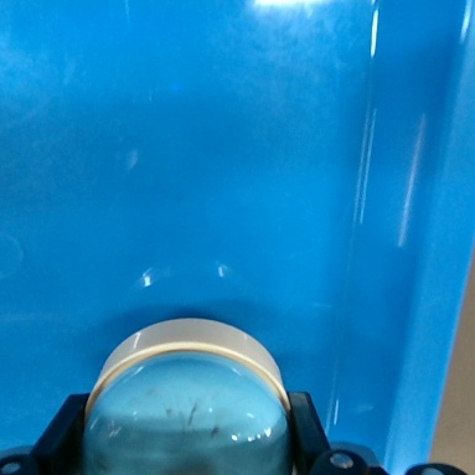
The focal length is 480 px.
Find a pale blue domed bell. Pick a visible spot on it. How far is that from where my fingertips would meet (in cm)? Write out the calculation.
Where the fingertips would meet: pixel (188, 412), depth ≈ 16.4 cm
Pale blue domed bell: pixel (187, 435), depth ≈ 11.8 cm
Forward = object depth - fingertip depth = 11.8 - 16.4 = -4.6 cm
Right of the fingertips ≈ 0.3 cm
Down from the fingertips ≈ -1.1 cm
Total distance = sqrt(forward^2 + right^2 + down^2) = sqrt((-4.6)^2 + 0.3^2 + (-1.1)^2) = 4.7 cm
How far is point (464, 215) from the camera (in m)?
0.12
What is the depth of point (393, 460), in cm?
15.1
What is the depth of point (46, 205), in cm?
14.8
